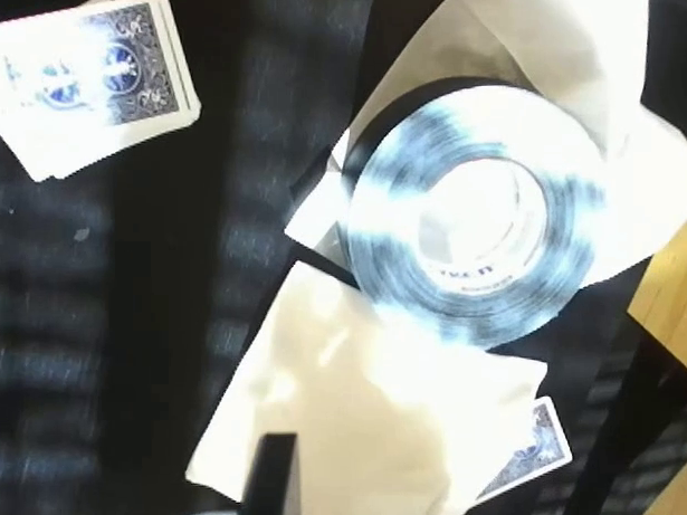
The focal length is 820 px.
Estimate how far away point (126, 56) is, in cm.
43.9
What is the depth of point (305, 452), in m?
0.565
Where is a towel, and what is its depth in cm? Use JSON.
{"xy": [365, 413], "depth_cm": 56.0}
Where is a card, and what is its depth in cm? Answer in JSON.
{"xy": [538, 447], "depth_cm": 61.5}
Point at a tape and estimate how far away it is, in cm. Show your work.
Position in the image: (388, 218)
Edges: (421, 324), (542, 98)
Size in pixels = sqrt((542 - 421)**2 + (324 - 98)**2) = 256 px
Physical size ~ 14.3 cm
Depth = focal length * physical size / size in pixels = 820 * 14.3 / 256 = 45.8 cm
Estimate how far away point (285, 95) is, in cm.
46.6
